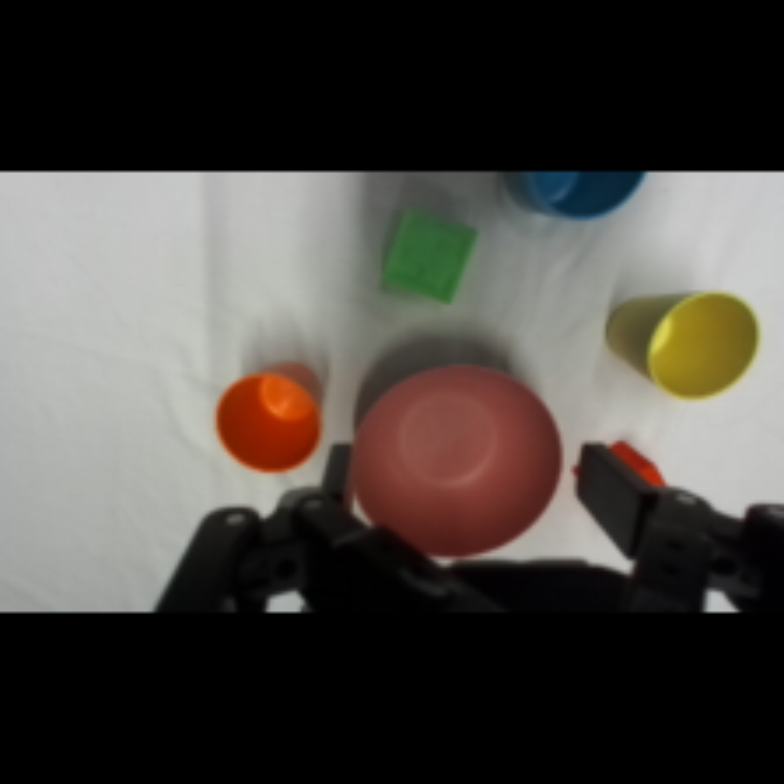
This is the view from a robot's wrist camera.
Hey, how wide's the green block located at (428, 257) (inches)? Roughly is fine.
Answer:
2
